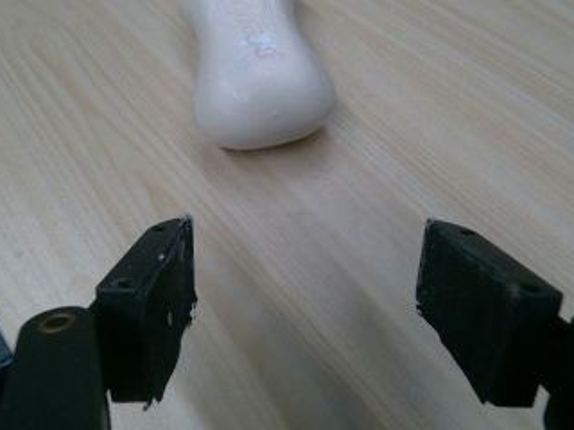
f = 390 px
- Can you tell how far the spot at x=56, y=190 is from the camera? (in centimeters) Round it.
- It's about 15 cm away.
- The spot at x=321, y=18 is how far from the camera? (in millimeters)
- Looks like 182 mm.
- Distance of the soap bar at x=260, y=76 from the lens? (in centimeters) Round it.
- Roughly 13 cm from the viewpoint.
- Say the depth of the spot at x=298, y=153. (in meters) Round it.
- The spot at x=298, y=153 sits about 0.15 m away.
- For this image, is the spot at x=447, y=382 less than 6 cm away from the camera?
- nope
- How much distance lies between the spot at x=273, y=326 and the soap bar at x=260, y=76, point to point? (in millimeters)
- About 84 mm, straight-line.
